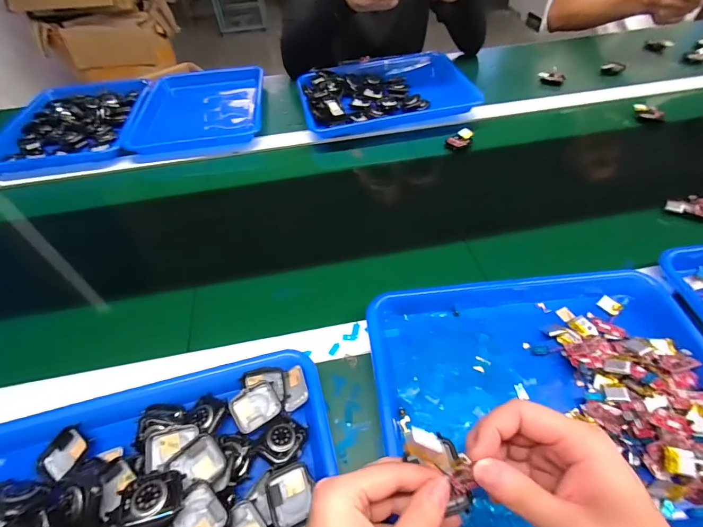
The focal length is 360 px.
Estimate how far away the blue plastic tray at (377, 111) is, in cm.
76.4
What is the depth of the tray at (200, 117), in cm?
77.9
